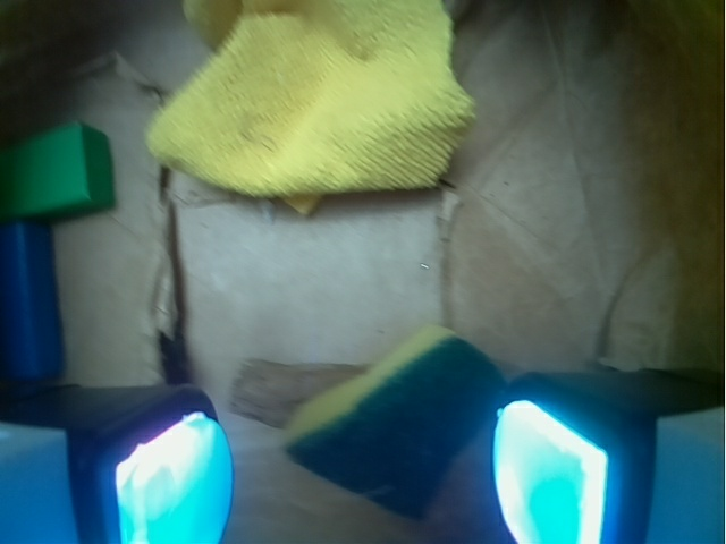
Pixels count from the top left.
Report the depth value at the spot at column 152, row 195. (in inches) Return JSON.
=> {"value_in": 5.7}
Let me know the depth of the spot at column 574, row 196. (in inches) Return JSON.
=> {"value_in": 5.2}
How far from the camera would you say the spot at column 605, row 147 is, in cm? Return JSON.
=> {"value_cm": 12.5}
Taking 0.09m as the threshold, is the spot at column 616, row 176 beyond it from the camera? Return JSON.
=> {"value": true}
